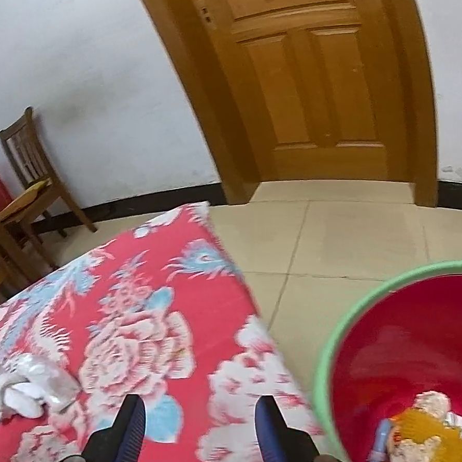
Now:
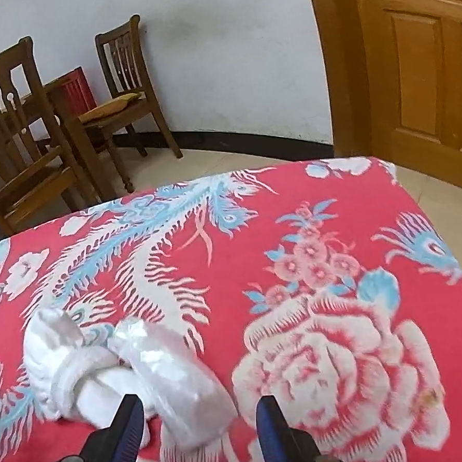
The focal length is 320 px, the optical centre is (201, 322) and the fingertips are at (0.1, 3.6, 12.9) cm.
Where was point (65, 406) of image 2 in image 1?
out of view
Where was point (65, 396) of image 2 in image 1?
out of view
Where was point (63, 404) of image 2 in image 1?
out of view
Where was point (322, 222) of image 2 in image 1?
[135, 269]
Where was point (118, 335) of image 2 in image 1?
[19, 364]
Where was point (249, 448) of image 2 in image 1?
[87, 403]
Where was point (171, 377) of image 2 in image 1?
[43, 377]
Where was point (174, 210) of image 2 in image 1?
[56, 288]
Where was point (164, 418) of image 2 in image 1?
[48, 401]
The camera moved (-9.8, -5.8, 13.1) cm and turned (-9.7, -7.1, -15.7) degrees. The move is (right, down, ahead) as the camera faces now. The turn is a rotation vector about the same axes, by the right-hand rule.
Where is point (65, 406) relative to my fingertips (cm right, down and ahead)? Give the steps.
Same point in image 1: out of view, so can't triangulate
Estimated depth ≈ 14.2 cm
Right of the camera ≈ -6.6 cm
Down from the camera ≈ 4.1 cm
From the fingertips = (right, down, depth) - fingertips = (-6.6, 4.1, 14.2) - (0.1, 3.6, 12.9) = (-6.7, 0.5, 1.3) cm
If I closed now, would that point be between the fingertips? no
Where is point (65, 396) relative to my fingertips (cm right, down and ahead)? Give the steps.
Same point in image 1: out of view, so can't triangulate
Estimated depth ≈ 14.0 cm
Right of the camera ≈ -6.5 cm
Down from the camera ≈ 3.6 cm
From the fingertips = (right, down, depth) - fingertips = (-6.5, 3.6, 14.0) - (0.1, 3.6, 12.9) = (-6.6, 0.0, 1.1) cm
If I closed now, would that point be between the fingertips? no
